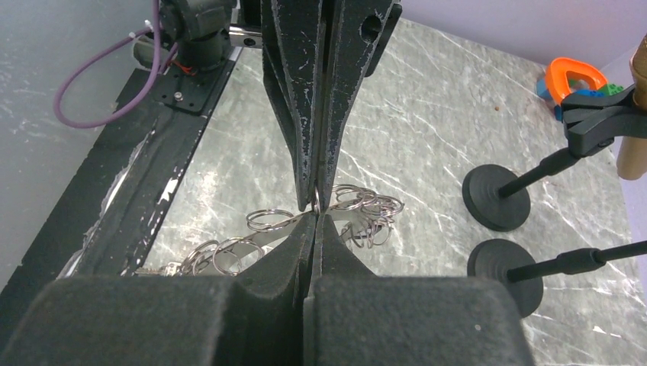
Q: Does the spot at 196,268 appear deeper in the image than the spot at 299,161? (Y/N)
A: Y
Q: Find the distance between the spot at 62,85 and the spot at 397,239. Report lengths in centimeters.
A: 51.1
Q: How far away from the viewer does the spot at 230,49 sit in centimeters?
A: 53.8
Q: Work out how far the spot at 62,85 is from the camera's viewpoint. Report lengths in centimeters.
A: 45.3
